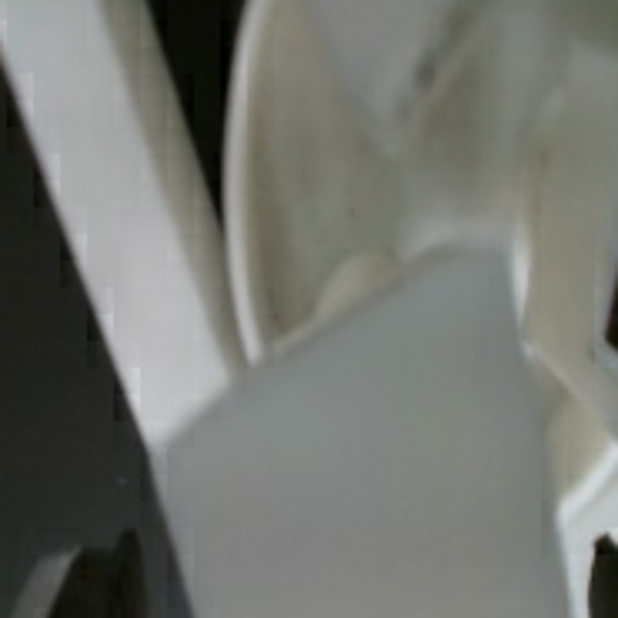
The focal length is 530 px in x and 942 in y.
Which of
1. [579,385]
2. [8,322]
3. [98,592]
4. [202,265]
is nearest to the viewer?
[98,592]

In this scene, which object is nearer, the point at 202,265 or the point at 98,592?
the point at 98,592

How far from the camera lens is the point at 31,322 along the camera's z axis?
5.73 inches

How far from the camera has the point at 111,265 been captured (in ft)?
0.376

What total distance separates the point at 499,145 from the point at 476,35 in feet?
0.053

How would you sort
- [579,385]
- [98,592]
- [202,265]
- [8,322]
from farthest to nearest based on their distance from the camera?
[8,322] > [202,265] > [579,385] > [98,592]

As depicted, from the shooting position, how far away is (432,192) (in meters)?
0.130

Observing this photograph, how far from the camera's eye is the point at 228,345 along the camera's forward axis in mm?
118

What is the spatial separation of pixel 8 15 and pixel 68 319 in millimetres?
52

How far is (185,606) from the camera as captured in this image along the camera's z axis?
0.159 meters

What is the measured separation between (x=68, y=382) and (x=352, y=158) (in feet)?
0.279

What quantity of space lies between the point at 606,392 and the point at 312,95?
7.3 cm

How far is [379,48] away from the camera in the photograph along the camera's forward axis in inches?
4.79

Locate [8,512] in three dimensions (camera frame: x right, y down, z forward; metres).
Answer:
(-0.086, 0.033, 0.155)

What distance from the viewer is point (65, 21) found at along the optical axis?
0.348 feet

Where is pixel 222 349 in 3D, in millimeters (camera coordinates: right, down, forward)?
(-19, 5, 117)

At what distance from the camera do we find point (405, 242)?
132 mm

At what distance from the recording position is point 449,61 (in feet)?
0.405

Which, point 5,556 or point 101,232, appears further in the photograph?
point 5,556

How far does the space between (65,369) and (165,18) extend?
61 mm

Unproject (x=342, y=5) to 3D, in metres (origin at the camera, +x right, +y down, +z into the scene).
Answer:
(0.008, -0.039, 0.120)

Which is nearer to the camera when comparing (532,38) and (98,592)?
(98,592)

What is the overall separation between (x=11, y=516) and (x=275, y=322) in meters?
0.086
